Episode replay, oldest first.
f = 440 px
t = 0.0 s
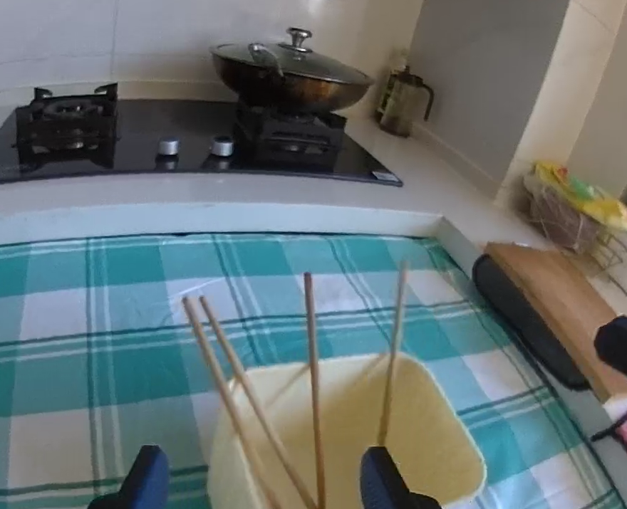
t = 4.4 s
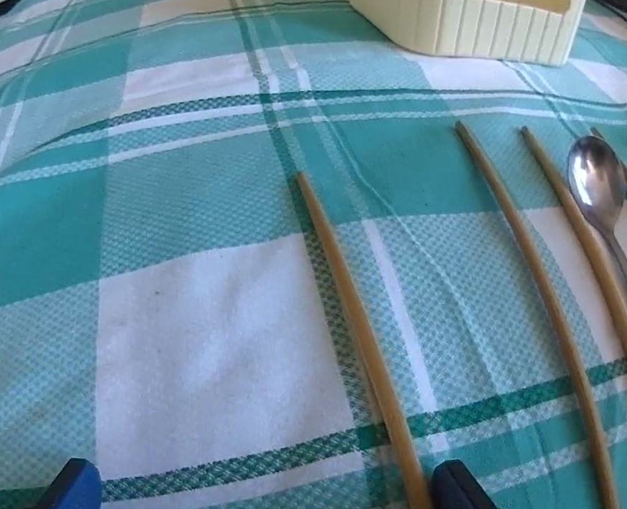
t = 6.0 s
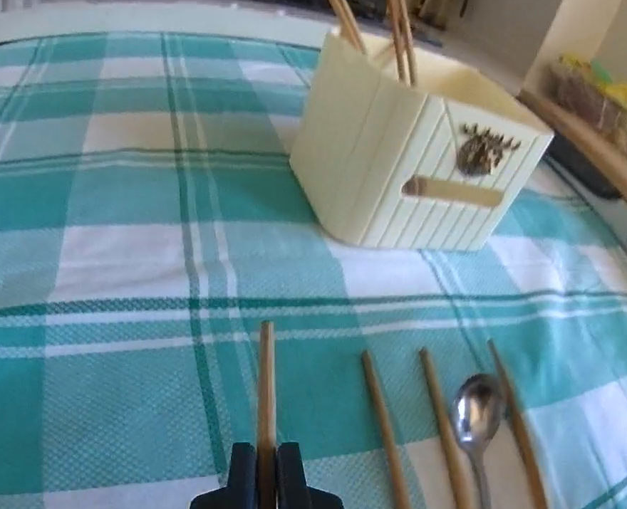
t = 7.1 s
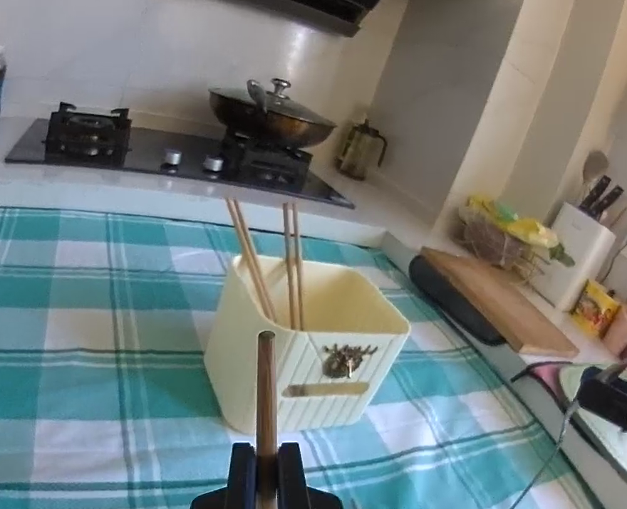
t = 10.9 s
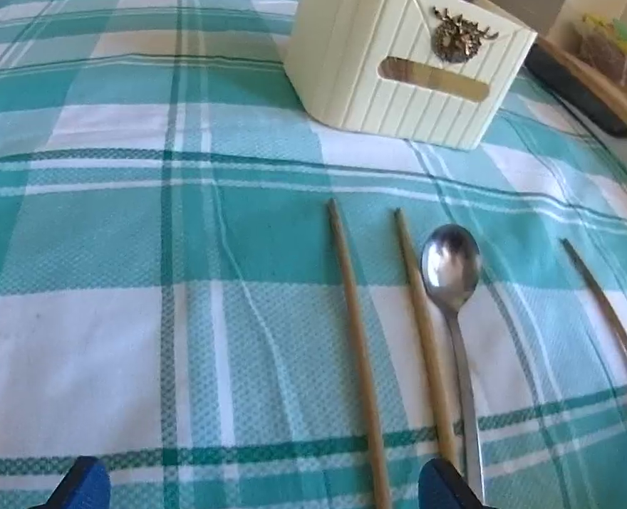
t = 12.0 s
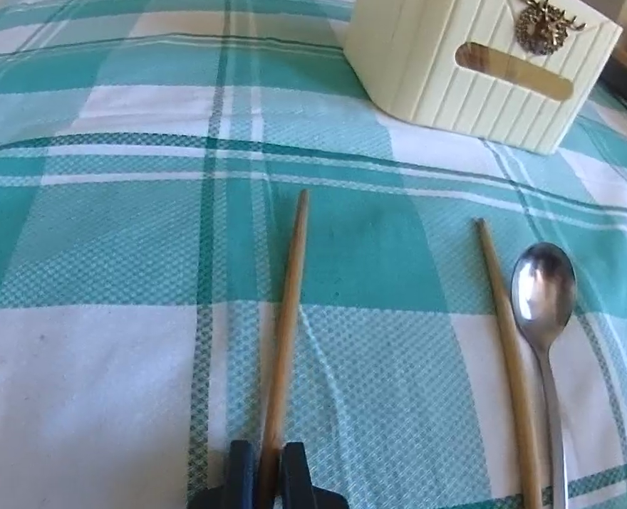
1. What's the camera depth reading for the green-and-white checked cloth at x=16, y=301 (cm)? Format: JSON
{"answer_cm": 13.3}
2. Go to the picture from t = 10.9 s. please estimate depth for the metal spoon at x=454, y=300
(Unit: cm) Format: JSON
{"answer_cm": 22.1}
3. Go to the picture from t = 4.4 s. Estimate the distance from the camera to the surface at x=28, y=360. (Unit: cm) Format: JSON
{"answer_cm": 12.5}
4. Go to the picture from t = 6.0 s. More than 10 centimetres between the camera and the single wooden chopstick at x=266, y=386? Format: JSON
{"answer": true}
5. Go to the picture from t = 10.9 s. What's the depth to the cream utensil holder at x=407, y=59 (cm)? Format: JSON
{"answer_cm": 27.9}
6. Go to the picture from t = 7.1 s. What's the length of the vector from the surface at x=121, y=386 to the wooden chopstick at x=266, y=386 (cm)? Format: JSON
{"answer_cm": 29.1}
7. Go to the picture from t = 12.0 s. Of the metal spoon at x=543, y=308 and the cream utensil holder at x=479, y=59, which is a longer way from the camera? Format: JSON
{"answer": "cream utensil holder"}
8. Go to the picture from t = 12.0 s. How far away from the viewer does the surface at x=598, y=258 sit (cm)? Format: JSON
{"answer_cm": 22.9}
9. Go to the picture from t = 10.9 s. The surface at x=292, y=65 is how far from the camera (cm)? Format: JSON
{"answer_cm": 34.9}
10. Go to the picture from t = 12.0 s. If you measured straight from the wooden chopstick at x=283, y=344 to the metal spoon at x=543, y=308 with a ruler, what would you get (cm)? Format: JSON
{"answer_cm": 11.4}
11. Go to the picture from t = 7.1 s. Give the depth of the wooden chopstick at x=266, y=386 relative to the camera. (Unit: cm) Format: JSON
{"answer_cm": 14.6}
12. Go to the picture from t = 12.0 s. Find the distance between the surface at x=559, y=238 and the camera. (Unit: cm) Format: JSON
{"answer_cm": 22.9}
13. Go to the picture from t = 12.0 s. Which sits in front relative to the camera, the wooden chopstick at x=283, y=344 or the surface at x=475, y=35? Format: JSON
{"answer": "wooden chopstick at x=283, y=344"}
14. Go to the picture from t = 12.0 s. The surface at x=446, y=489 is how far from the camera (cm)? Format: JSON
{"answer_cm": 12.1}
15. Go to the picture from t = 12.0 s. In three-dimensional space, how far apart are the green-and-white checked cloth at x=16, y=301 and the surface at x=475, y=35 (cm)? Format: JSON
{"answer_cm": 26.4}
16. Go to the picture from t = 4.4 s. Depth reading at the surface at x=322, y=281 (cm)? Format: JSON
{"answer_cm": 14.9}
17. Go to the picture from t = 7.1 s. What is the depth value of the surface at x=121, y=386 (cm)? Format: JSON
{"answer_cm": 37.3}
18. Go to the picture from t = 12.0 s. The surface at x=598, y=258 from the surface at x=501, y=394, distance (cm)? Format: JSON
{"answer_cm": 14.0}
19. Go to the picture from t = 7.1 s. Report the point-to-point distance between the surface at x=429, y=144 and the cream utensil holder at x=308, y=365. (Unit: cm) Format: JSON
{"answer_cm": 97.6}
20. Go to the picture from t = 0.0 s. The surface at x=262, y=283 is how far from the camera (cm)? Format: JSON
{"answer_cm": 55.4}
